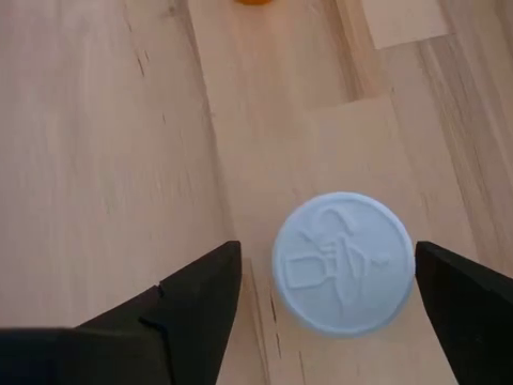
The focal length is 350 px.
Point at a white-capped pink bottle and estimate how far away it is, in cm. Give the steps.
Location: (342, 262)
Endpoints: (344, 191), (344, 334)
Size in the image = 334 - 191 = 143 px
True size ~ 3.7 cm
Distance = focal length * true size / size in the image = 350 * 3.7 / 143 = 9.1 cm
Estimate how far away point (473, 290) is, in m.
0.076
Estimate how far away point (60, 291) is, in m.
0.164
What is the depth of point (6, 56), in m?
0.186
